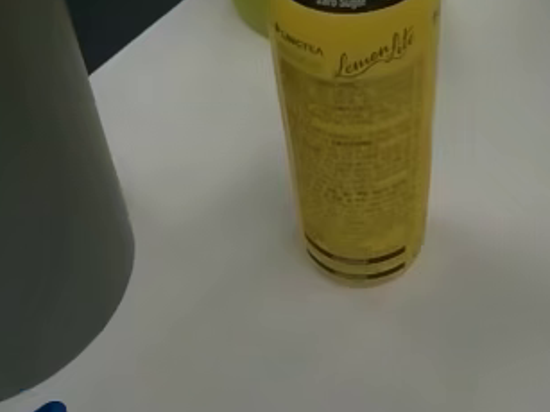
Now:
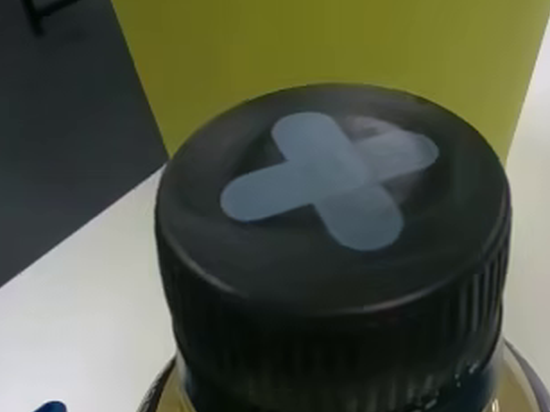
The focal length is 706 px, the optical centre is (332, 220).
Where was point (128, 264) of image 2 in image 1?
[192, 41]
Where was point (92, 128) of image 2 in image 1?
[95, 12]
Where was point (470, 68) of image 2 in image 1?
out of view
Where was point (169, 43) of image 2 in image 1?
out of view
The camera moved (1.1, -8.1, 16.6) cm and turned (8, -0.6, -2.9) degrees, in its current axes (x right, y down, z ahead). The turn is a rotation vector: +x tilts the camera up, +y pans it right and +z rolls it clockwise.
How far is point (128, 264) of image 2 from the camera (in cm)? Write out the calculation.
Same point in image 1: (192, 41)
Lens distortion: small
Corrected for the turn = (192, 41) rotated by (-8, 0.6, 2.9) degrees = (210, 137)
Shift in y = 137 - 264 = -127 px
Pixels from centre = 137 - 220 = -83 px
Depth = (focal length · move down - pixels from centre · move ahead) / shift = (706 · (-8.1) - (-83) · 16.6) / (-127) = (-5718.6 - (-1377.8)) / (-127) = -4340.8 / (-127) = 34.2 cm
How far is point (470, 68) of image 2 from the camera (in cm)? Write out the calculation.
Same point in image 1: out of view, so can't triangulate
Estimated depth ≈ 24.2 cm
